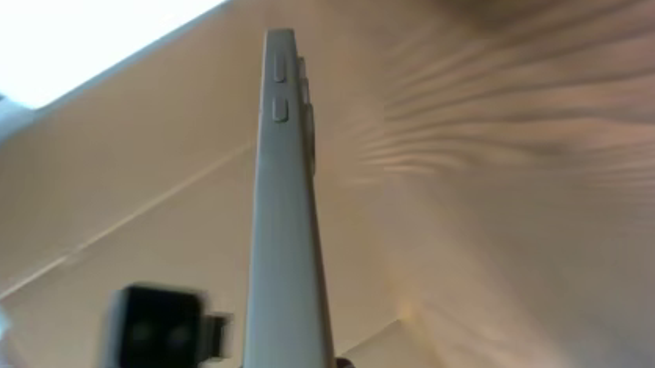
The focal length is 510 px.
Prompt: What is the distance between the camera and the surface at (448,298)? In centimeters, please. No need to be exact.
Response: 57

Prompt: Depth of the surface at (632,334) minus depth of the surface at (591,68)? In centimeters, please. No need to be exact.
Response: 7

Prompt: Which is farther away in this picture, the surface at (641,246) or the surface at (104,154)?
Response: surface at (104,154)

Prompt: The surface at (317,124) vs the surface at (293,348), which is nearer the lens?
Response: surface at (293,348)

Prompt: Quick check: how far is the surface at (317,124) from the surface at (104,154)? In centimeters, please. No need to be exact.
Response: 35

